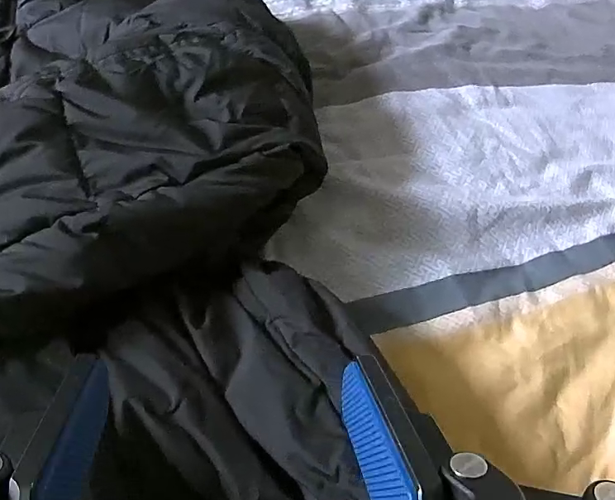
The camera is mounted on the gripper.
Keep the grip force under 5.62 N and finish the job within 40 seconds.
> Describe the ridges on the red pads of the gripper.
The gripper's ridged pads are blue, not red.
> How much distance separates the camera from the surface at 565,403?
11.1in
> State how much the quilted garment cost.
Can't tell from the photo.
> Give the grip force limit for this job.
5.62 N
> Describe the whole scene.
A black quilted puffer garment lies bunched up on the left, with smoother black fabric below it. Under them is a spread-out cloth with white, grey and yellow sections. Two gripper fingers with blue pads reach in from the bottom edge.
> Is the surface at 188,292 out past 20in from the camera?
no
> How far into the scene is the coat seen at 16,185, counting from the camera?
9.4in
